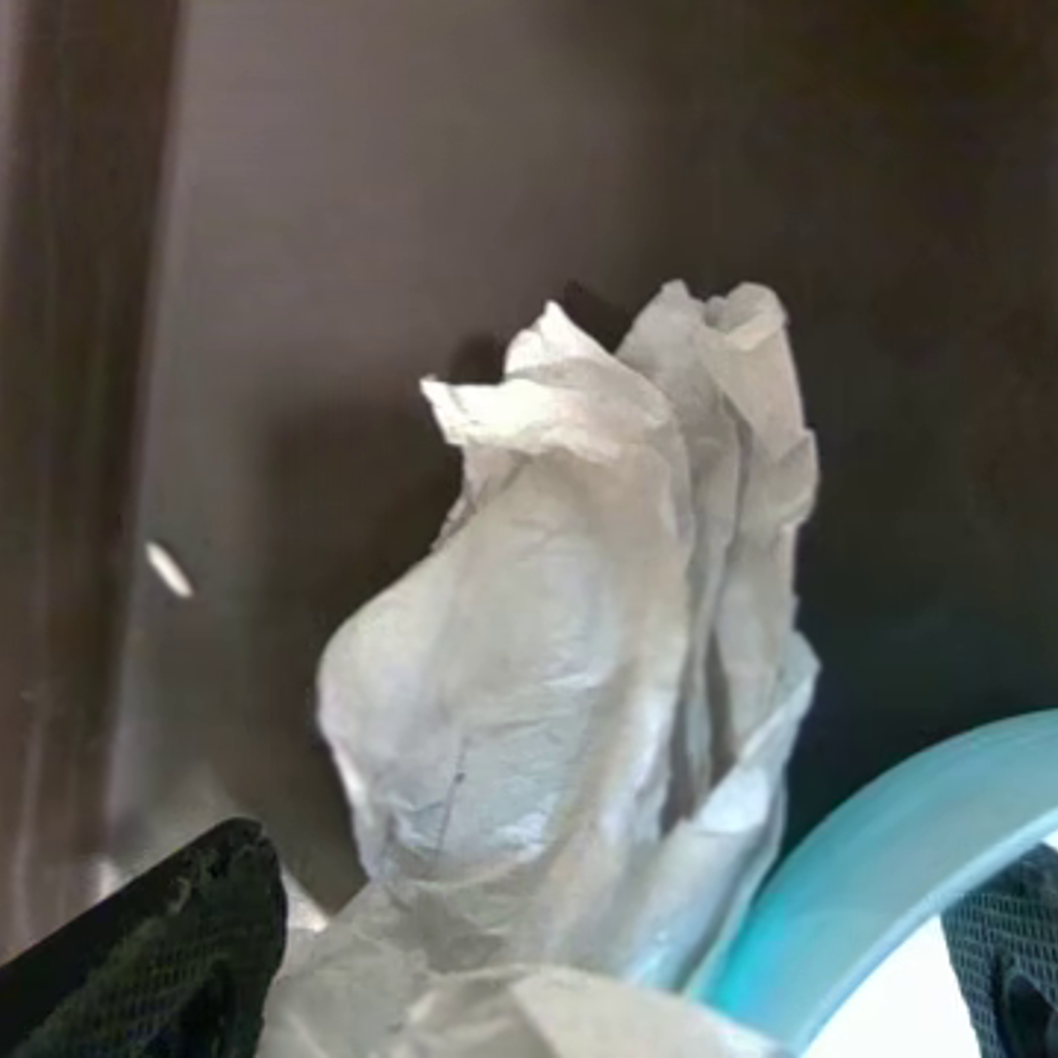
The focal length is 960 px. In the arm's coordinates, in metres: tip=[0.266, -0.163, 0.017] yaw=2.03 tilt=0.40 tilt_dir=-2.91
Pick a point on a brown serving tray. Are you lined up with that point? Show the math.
Brown serving tray: pixel (395, 236)
Spot straight below the gripper: (593, 868)
Gap right in the picture ≈ -0.022 m
Gap up in the picture ≈ 0.067 m
Picture right, in the arm's axes = (cos(yaw), sin(yaw)) = (cos(2.03), sin(2.03)) = (-0.443, 0.896)
Picture up, in the arm's axes = (-sin(yaw), cos(yaw)) = (-0.896, -0.443)
Move = gap right × picture right + gap up × picture up = -0.022 × (-0.443, 0.896) + 0.067 × (-0.896, -0.443) = (-0.050, -0.049) m
Target = tip + move = (0.266, -0.163) + (-0.050, -0.049) = (0.216, -0.212) m
Distance to move = √((-0.050)² + (-0.049)²) = 0.070 m
Lined up (within 0.02 m)? 0.070 ≥ 0.02, so no
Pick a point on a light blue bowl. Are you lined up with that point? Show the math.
Light blue bowl: pixel (980, 794)
Spot straight below the gripper: (593, 868)
Gap right in the picture ≈ 0.039 m
Gap up in the picture ≈ 0.006 m
Picture right, in the arm's axes = (cos(yaw), sin(yaw)) = (cos(2.03), sin(2.03)) = (-0.443, 0.896)
Picture up, in the arm's axes = (-sin(yaw), cos(yaw)) = (-0.896, -0.443)
Move = gap right × picture right + gap up × picture up = 0.039 × (-0.443, 0.896) + 0.006 × (-0.896, -0.443) = (-0.023, 0.032) m
Target = tip + move = (0.266, -0.163) + (-0.023, 0.032) = (0.243, -0.131) m
Distance to move = √((-0.023)² + 0.032²) = 0.039 m
Lined up (within 0.02 m)? 0.039 ≥ 0.02, so no
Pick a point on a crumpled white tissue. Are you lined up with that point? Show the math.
Crumpled white tissue: pixel (571, 677)
Spot straight below the gripper: (593, 868)
Gap right in the picture ≈ -0.002 m
Gap up in the picture ≈ 0.018 m
Picture right, in the arm's axes = (cos(yaw), sin(yaw)) = (cos(2.03), sin(2.03)) = (-0.443, 0.896)
Picture up, in the arm's axes = (-sin(yaw), cos(yaw)) = (-0.896, -0.443)
Move = gap right × picture right + gap up × picture up = -0.002 × (-0.443, 0.896) + 0.018 × (-0.896, -0.443) = (-0.015, -0.010) m
Target = tip + move = (0.266, -0.163) + (-0.015, -0.010) = (0.251, -0.173) m
Distance to move = √((-0.015)² + (-0.010)²) = 0.018 m
Lined up (within 0.02 m)? 0.018 < 0.02, so yes
